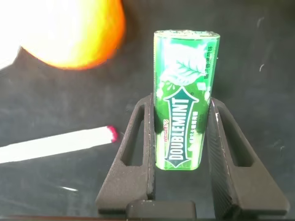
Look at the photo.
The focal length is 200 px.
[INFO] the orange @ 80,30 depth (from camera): 4.8 inches
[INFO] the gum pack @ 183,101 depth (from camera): 3.9 inches
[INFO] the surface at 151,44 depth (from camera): 7.0 inches
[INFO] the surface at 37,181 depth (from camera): 9.9 inches
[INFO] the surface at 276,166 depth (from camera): 8.0 inches
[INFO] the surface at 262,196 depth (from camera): 2.6 inches
